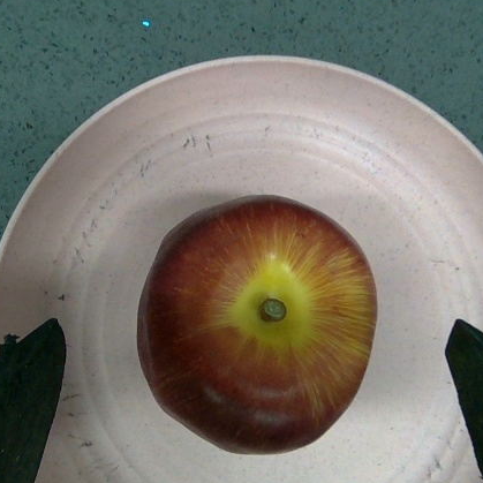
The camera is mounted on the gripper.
> Which lies nearer to the arm's fingertips, the apple near [257, 309] or the plate near [316, 133]?
apple
